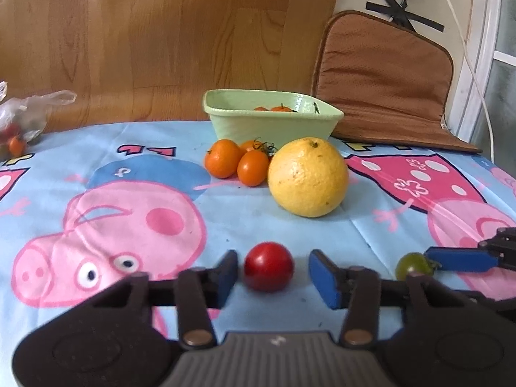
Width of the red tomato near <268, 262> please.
It's about 2.8 centimeters across.
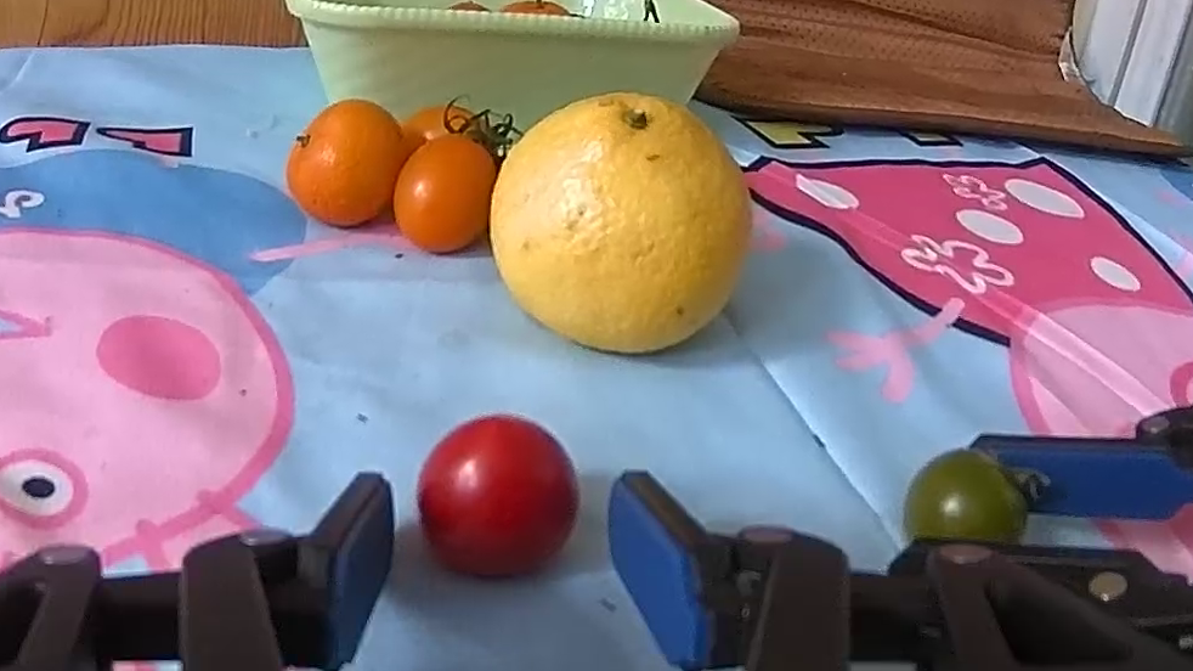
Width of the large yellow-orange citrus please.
It's about 6.2 centimeters across.
